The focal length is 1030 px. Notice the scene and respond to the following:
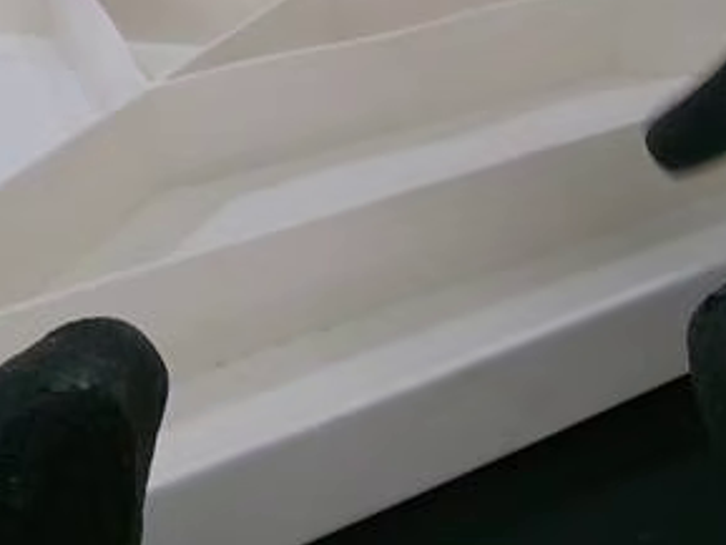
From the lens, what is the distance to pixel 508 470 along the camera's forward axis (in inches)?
8.42

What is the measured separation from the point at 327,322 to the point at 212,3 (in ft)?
0.495

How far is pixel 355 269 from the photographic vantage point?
232 millimetres

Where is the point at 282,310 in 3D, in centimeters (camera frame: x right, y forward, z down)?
(-1.8, 22.8, 0.8)

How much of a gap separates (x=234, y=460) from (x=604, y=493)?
81mm

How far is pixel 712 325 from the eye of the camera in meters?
0.098

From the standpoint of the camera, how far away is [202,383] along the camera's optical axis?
0.725ft

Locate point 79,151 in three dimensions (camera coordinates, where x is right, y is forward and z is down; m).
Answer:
(-0.069, 0.247, -0.029)

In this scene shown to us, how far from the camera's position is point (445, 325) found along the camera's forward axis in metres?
0.236

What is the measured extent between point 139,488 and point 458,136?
209mm

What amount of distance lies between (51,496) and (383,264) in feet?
0.544

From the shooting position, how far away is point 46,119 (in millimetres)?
293

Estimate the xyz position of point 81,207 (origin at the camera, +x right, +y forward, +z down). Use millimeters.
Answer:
(-69, 249, -16)

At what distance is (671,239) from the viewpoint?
265 millimetres

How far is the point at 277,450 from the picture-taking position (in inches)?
7.03

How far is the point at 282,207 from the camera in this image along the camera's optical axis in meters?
0.262
